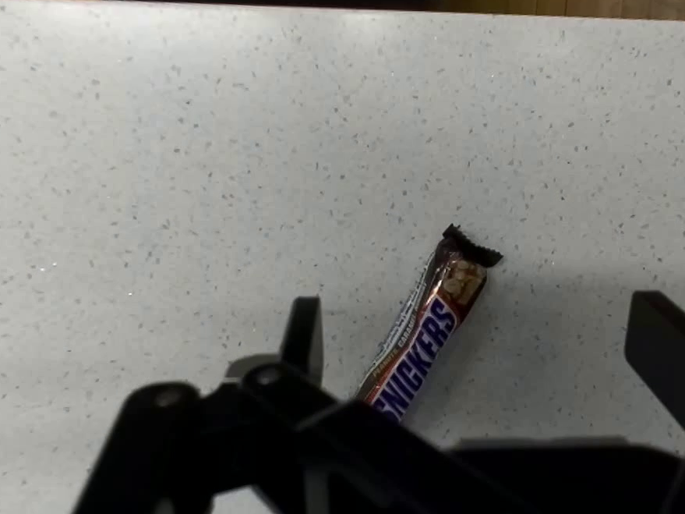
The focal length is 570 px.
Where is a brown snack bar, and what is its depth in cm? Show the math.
Pixel: (421, 344)
Edge pixels: (401, 309), (448, 338)
Span in the image = sqrt((448 - 401)**2 + (338 - 309)**2) = 55 px
Physical span ~ 3.1 cm
Distance = focal length * physical span / span in the image = 570 * 3.1 / 55 = 32.1 cm
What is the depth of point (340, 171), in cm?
30.4
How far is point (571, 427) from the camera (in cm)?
34.0
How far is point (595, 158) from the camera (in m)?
0.312
